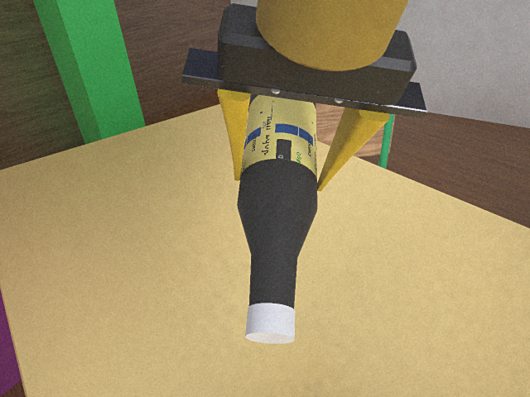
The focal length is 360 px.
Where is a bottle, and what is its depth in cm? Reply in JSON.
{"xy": [277, 208], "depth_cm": 24.1}
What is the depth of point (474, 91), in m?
2.703
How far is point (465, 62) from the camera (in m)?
2.647
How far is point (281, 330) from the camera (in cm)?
20.8
